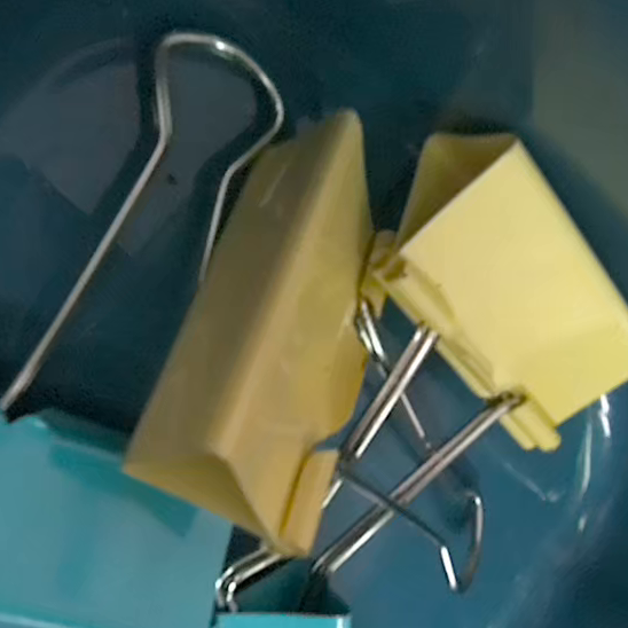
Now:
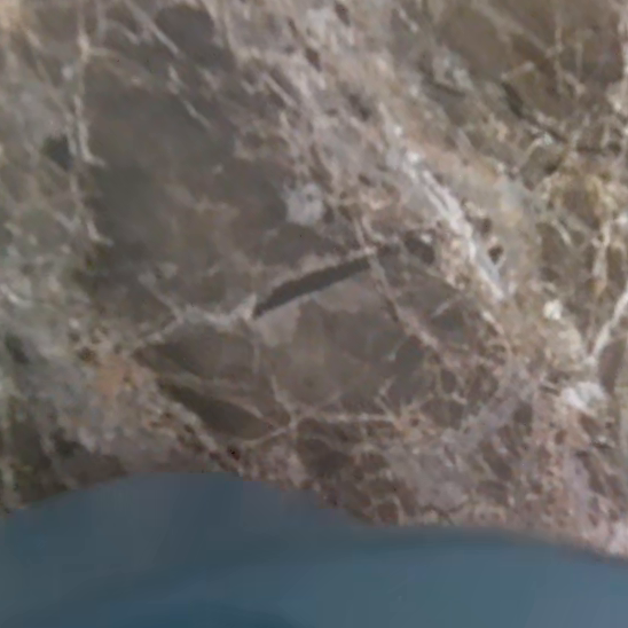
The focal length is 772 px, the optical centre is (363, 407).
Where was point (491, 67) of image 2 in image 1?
out of view
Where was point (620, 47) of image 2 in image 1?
out of view
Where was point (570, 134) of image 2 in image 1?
out of view
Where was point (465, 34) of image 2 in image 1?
out of view
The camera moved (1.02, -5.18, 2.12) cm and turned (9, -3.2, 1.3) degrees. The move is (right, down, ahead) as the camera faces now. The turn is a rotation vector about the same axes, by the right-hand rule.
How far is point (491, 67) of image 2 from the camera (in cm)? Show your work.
Match in image 1: out of view, so can't triangulate
Depth ~ 10.4 cm
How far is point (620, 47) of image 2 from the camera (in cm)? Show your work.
Match in image 1: out of view, so can't triangulate
Depth ~ 11.1 cm
